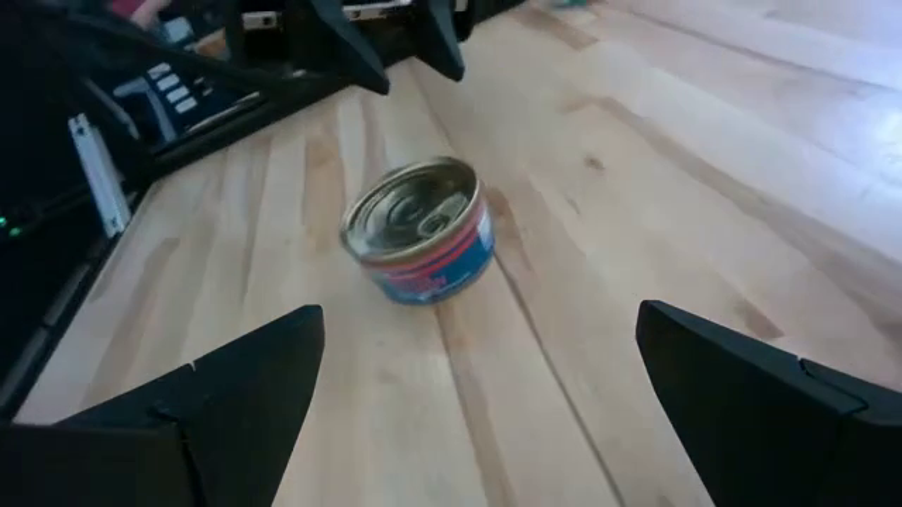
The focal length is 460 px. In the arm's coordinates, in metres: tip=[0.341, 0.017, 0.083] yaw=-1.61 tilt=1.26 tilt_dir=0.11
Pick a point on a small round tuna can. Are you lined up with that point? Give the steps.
Small round tuna can: at (417, 238)
Where the gripper would land if it went straight down: (585, 487)
Gap right in the picture ~ -0.050 m
Gap up in the picture ~ 0.113 m
Picture right, in the arm's axes = (cos(yaw), sin(yaw)) = (cos(-1.61), sin(-1.61)) = (-0.039, -0.999)
Picture up, in the arm's axes = (-sin(yaw), cos(yaw)) = (0.999, -0.039)
Move = gap right * picture right + gap up * picture up = -0.050 * (-0.039, -0.999) + 0.113 * (0.999, -0.039) = (0.115, 0.046) m
Target = tip + move = (0.341, 0.017) + (0.115, 0.046) = (0.456, 0.063) m
Length of the move = sqrt(0.115**2 + 0.046**2) = 0.124 m
Lined up (within 0.02 m)? 0.124 >= 0.02, so no
